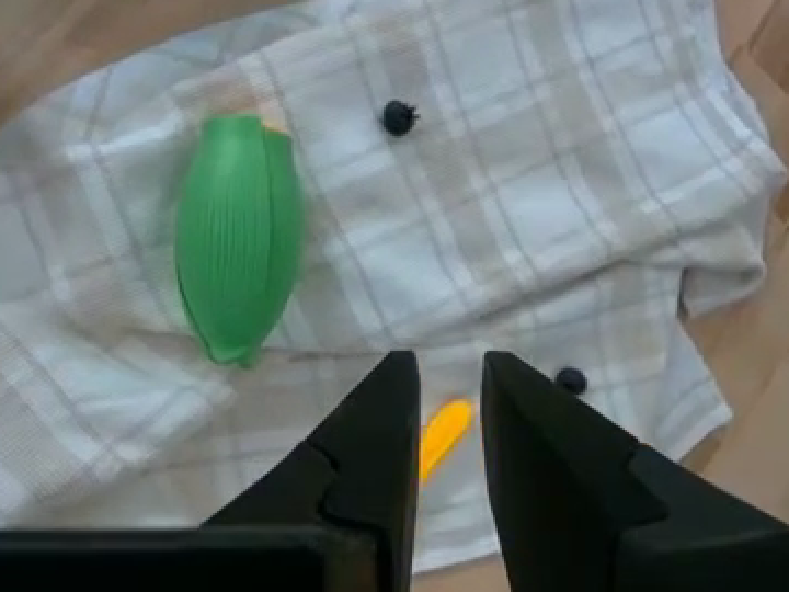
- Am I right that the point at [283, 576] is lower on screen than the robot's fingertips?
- yep
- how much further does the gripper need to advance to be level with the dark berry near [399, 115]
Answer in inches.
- 8.3 in
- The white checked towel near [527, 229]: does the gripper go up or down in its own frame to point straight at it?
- down
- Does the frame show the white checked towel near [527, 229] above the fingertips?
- yep
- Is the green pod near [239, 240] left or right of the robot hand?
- left
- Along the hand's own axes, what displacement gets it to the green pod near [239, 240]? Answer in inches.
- 2.6 in to the left, 0.8 in down and 5.4 in forward
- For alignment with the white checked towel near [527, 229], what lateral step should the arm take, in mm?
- 50 mm to the right
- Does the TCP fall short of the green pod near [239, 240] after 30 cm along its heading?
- nope
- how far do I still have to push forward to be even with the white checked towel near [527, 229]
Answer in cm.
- 22.3 cm
